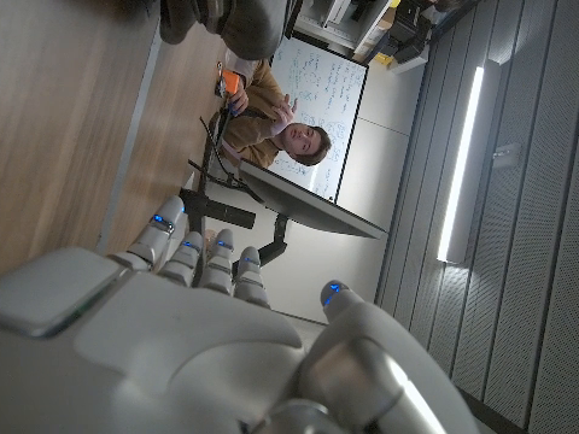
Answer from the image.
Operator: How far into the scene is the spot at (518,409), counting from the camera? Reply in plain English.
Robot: Around 1.29 m.
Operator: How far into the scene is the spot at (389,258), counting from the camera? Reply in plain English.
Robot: Around 2.38 m.
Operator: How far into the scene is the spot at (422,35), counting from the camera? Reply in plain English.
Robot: Around 2.12 m.
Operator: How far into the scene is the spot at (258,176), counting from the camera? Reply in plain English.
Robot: Around 0.59 m.
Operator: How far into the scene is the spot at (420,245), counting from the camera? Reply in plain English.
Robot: Around 2.10 m.
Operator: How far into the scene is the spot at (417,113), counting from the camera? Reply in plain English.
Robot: Around 2.47 m.
